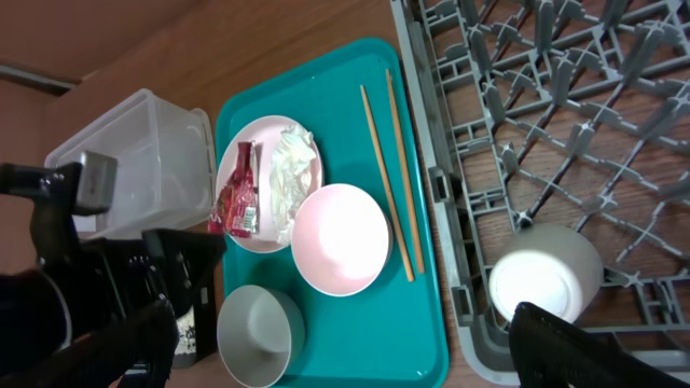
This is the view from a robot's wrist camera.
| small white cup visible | Yes |
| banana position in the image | Not in view |
